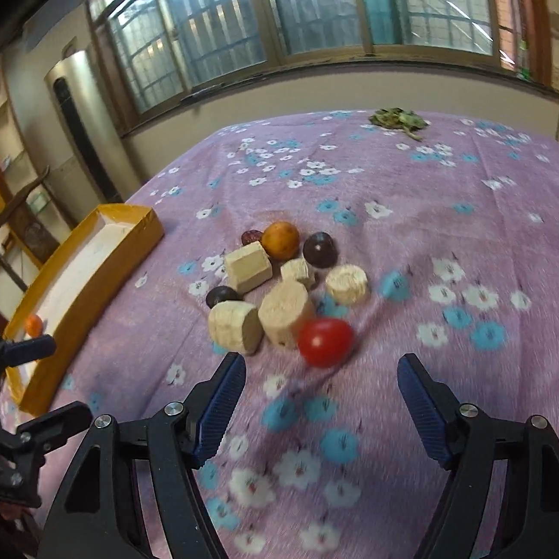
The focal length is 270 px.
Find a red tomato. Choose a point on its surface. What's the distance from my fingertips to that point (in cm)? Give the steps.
Where the fingertips would meet: pixel (320, 359), depth ≈ 12.9 cm
Red tomato: pixel (324, 340), depth ≈ 14.3 cm
Ahead = object depth - fingertip depth = 14.3 - 12.9 = 1.4 cm
Right of the fingertips ≈ 0.2 cm
Down from the fingertips ≈ -0.7 cm
Straight-line distance = sqrt(ahead^2 + right^2 + down^2) = sqrt(1.4^2 + 0.2^2 + (-0.7)^2) = 1.6 cm
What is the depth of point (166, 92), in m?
1.290
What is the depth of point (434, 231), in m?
0.212
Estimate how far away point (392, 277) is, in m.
0.181
